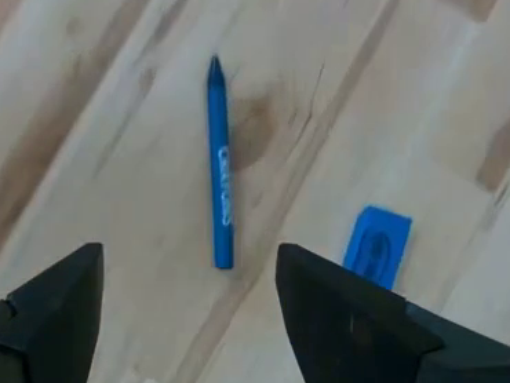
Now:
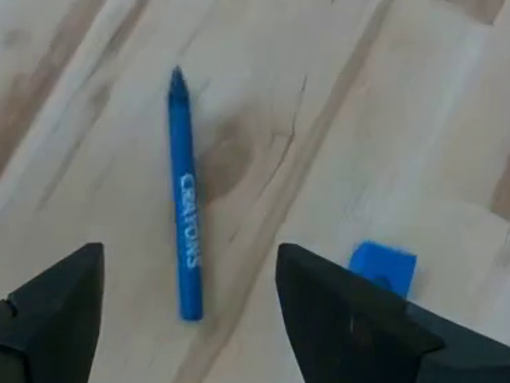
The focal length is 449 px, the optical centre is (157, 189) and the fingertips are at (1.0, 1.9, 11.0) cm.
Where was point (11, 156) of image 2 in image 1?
[72, 128]
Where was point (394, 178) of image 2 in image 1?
[396, 152]
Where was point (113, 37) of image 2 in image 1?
[160, 27]
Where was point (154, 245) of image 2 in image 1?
[193, 205]
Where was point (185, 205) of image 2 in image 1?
[222, 173]
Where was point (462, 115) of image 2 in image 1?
[455, 99]
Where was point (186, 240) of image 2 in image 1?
[222, 202]
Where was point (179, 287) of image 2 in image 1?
[214, 241]
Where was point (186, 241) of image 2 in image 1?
[222, 203]
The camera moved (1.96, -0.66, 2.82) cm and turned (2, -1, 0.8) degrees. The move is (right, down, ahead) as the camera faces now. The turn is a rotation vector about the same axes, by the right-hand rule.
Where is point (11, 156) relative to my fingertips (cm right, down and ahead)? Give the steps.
Match in image 1: (72, 128)
Lens distortion: small
With the camera's turn undone = (72, 128) rotated by (-2, 1, -0.8) degrees = (80, 145)
Disparity in x = 80 - 11 = 69 px
Pixels from centre = 80 - 157 = -77 px
Depth = (focal length * move right - pixels from centre * move ahead) / disparity = (449 * 1.96 - (-77) * 2.82) / 69 = (880.04 - (-217.14)) / 69 = 1097.18 / 69 = 15.9 cm
Right of the camera = (x - centre x) * depth / focal length = (11 - 157) * 15.9 / 449 = -5.2 cm
Down from the camera = (y - centre y) * depth / focal length = (156 - 189) * 15.9 / 449 = -1.2 cm
From the fingertips = (right, down, depth) - fingertips = (-5.2, -1.2, 15.9) - (1.0, 1.9, 11.0) = (-6.2, -3.1, 4.9) cm
Between the fingers? no
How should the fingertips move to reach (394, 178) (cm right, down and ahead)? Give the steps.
Match in image 1: (396, 152)
Lens distortion: small
With the camera's turn undone = (396, 152) rotated by (-2, 1, -0.8) degrees = (405, 164)
Disparity in y = 164 - 178 = -14 px
Pixels from centre = 164 - 189 = -25 px
Depth = (focal length * move down - pixels from centre * move ahead) / disparity = (449 * (-0.66) - (-25) * 2.82) / (-14) = (-296.34 - (-70.5)) / (-14) = -225.84 / (-14) = 16.1 cm
Right of the camera = (x - centre x) * depth / focal length = (394 - 157) * 16.1 / 449 = 8.5 cm
Down from the camera = (y - centre y) * depth / focal length = (178 - 189) * 16.1 / 449 = -0.4 cm
From the fingertips = (right, down, depth) - fingertips = (8.5, -0.4, 16.1) - (1.0, 1.9, 11.0) = (7.5, -2.3, 5.1) cm
Between the fingers? no
